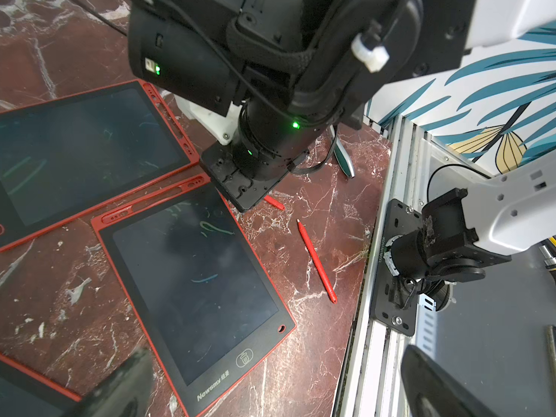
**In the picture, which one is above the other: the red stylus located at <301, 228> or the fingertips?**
In the picture, the red stylus located at <301, 228> is above the fingertips.

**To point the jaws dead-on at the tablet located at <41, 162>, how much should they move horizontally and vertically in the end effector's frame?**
Getting the TCP in line with the tablet located at <41, 162> takes 26.1cm to the left and 0.9cm up.

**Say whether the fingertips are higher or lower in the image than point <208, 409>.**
In the image, the fingertips appear higher than point <208, 409>.

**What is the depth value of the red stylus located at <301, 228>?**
The red stylus located at <301, 228> sits 36.5cm from the camera.

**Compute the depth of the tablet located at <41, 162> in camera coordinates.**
From the lens, the tablet located at <41, 162> is about 27.9cm away.

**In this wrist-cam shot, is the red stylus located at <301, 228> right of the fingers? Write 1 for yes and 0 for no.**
1

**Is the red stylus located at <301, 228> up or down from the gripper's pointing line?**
In the gripper frame, pointing straight at the red stylus located at <301, 228> requires the gripper to move down.

